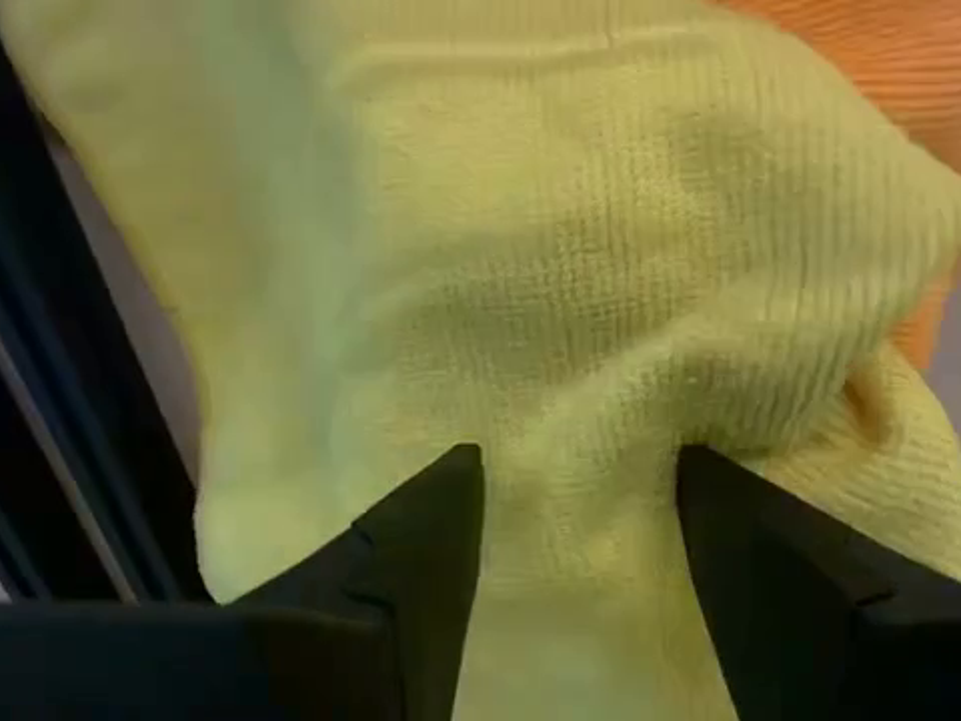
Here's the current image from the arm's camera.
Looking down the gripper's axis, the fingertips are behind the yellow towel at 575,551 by 0.6 cm.
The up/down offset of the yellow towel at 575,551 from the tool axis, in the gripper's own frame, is 1.9 cm down.
